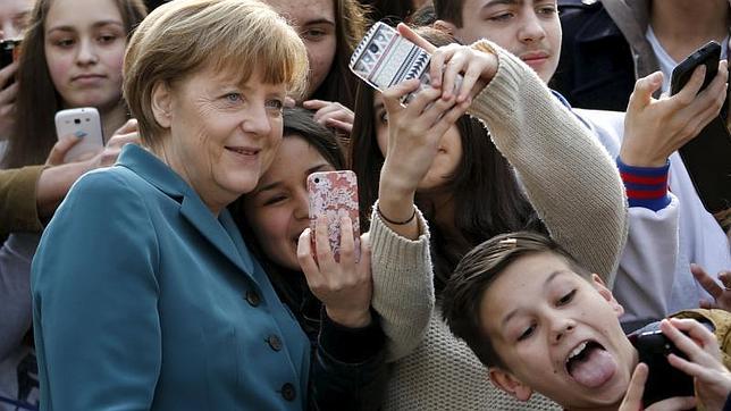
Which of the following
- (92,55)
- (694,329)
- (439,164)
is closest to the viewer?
(694,329)

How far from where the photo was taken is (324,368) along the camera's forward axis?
6703 mm

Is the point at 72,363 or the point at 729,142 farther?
the point at 729,142

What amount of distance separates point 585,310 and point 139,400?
95 cm

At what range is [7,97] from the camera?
9437mm

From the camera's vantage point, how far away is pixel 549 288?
20.8 ft

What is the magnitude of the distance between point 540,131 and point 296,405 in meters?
0.82

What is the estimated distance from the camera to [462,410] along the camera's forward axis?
677cm

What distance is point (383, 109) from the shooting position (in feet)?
24.2

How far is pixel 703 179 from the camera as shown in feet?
24.4

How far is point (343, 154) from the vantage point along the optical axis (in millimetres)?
7578

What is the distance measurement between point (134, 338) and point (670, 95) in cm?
174

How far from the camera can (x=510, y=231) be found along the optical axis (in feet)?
23.5

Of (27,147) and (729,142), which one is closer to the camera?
(729,142)

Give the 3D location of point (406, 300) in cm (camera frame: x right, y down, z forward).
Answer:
(9, 21, 652)

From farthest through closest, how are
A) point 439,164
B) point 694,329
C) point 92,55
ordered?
point 92,55 → point 439,164 → point 694,329

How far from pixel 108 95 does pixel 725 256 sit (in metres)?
2.10

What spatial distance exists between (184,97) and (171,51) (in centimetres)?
11

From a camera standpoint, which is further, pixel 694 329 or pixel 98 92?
pixel 98 92

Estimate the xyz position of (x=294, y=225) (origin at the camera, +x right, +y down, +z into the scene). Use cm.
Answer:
(-17, 5, 731)

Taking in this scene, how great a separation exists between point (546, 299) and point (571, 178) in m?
0.49

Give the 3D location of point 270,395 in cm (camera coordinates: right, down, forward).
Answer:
(-21, 42, 654)

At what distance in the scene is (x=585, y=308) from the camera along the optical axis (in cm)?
619
